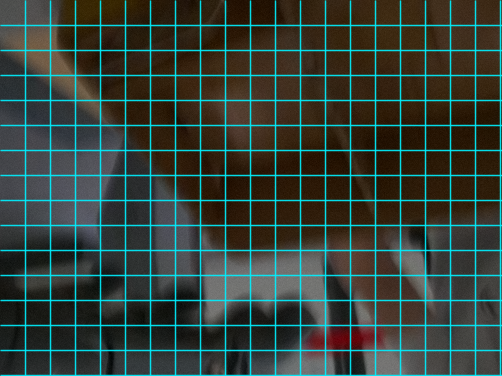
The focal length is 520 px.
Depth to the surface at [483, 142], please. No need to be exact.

It's roughly 29 centimetres from the lens.

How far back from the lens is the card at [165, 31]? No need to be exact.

Its depth is about 20 centimetres.

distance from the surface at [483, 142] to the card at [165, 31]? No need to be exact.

About 18 centimetres, straight-line.

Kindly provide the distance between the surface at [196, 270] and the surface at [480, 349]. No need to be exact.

My estimate is 86 centimetres.

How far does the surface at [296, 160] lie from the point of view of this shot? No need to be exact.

Depth: 33 centimetres.

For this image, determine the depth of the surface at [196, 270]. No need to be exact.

Its depth is about 154 centimetres.

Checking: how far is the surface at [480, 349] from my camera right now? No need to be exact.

Depth: 86 centimetres.

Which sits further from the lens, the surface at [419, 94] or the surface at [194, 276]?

It's the surface at [194, 276].

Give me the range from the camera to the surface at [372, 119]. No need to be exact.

31 centimetres.

